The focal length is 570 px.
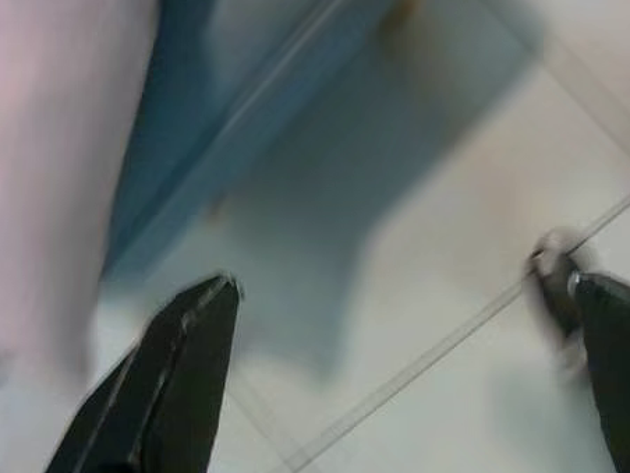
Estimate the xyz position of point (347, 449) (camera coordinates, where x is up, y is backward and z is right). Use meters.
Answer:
(-0.293, -0.781, 0.046)

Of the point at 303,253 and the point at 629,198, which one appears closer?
the point at 629,198

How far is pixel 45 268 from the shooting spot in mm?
314

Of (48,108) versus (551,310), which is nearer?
(48,108)

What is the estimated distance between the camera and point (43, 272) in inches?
12.35

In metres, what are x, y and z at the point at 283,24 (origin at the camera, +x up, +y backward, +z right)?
(0.135, -0.366, -0.020)

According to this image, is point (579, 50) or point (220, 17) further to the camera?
point (579, 50)

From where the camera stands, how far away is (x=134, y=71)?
1.016ft

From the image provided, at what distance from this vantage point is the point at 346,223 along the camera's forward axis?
0.801m

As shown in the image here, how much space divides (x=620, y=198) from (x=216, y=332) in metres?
0.649

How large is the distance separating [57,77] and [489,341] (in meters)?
0.572

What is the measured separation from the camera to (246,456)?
81.4cm

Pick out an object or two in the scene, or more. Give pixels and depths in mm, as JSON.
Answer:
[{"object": "pink pillow", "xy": [18, 110], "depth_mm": 286}]

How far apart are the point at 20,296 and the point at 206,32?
0.191 metres

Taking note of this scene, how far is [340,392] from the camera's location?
77.5 cm

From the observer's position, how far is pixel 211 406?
9.6cm

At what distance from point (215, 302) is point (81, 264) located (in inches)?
9.75

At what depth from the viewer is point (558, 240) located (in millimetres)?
658
